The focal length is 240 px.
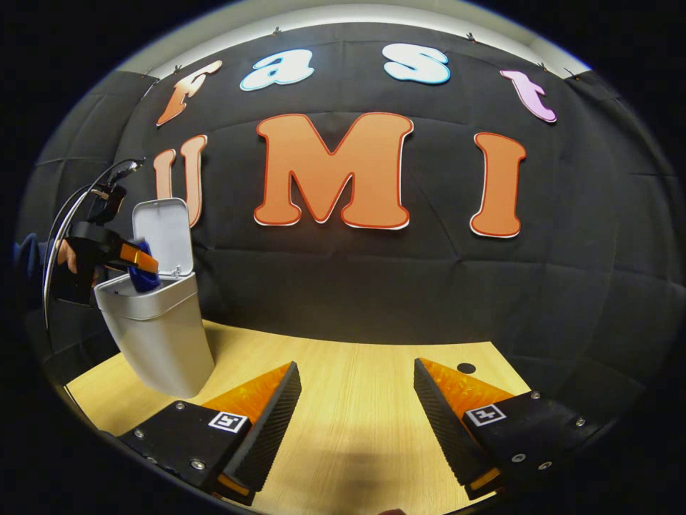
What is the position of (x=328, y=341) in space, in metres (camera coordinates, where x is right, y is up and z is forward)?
(-0.044, -0.281, 0.634)

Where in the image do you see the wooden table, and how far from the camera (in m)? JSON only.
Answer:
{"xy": [355, 436], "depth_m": 0.300}

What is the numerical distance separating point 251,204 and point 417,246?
40.5cm

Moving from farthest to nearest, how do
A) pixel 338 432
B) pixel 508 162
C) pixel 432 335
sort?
pixel 432 335, pixel 508 162, pixel 338 432

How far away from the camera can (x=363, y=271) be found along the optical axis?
20.71 inches

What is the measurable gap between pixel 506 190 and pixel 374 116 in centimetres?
36.9

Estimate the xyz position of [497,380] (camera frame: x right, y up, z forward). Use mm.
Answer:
(399, -359, 404)

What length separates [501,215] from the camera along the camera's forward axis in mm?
444

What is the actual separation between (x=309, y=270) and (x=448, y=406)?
1.595 ft

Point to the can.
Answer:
(143, 278)

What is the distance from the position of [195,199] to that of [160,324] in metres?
0.386

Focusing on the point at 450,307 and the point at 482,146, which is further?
the point at 450,307

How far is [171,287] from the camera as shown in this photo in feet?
1.083

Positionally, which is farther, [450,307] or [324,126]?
[450,307]

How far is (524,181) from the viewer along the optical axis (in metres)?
0.409

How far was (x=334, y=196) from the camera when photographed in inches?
18.69

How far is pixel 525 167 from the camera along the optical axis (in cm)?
39.7

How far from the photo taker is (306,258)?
20.92 inches

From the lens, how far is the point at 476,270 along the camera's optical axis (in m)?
0.494

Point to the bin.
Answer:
(158, 335)
